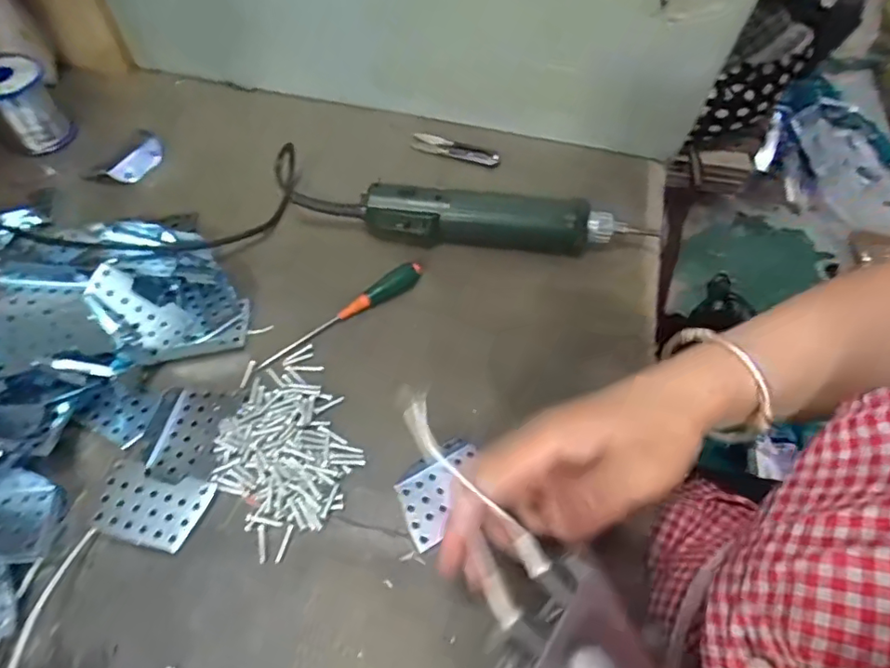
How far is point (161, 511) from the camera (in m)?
0.336
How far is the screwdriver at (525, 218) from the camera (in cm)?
45.4
